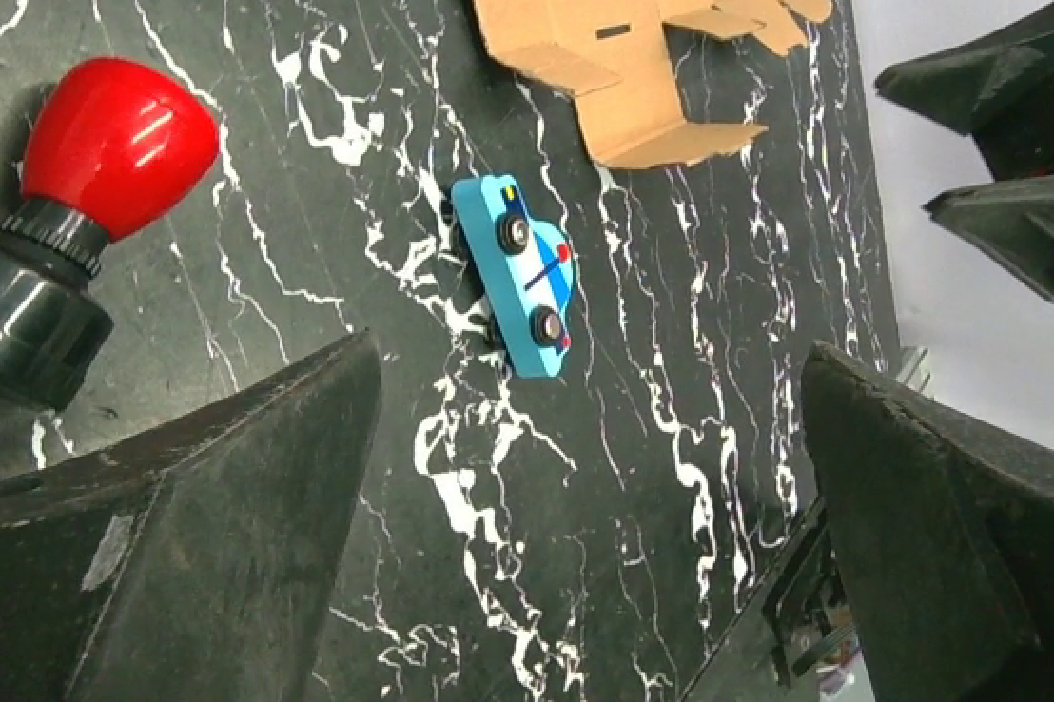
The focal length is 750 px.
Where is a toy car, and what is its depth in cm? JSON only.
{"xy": [522, 252], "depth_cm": 27.2}
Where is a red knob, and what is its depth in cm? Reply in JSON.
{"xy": [124, 141], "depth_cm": 16.3}
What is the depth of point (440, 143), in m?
0.275
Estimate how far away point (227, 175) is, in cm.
21.2
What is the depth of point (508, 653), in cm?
29.3
